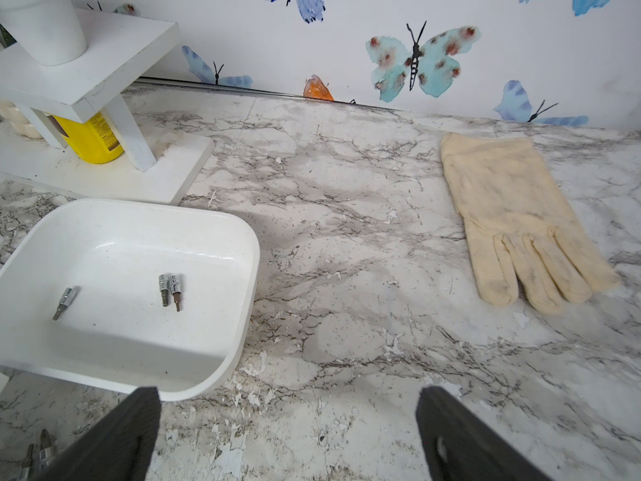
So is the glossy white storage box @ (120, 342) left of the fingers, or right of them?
Left
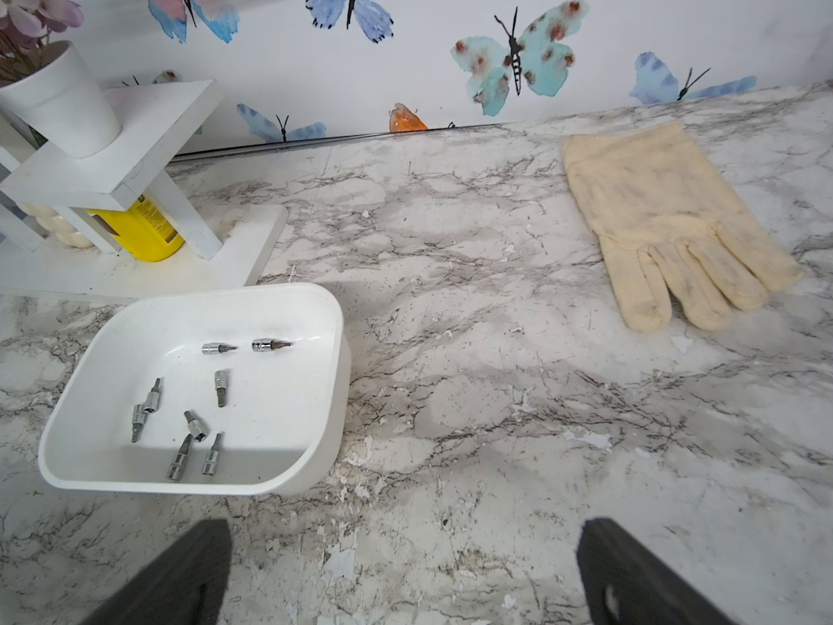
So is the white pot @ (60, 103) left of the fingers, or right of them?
Left
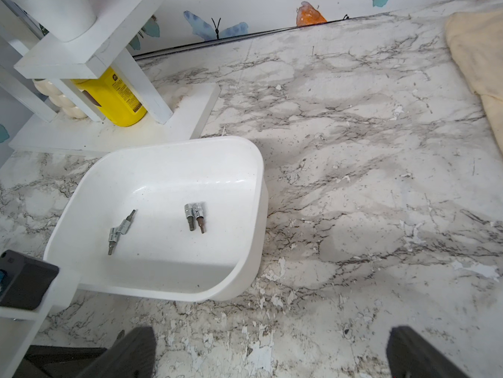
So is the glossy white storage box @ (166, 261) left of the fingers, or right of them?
Left
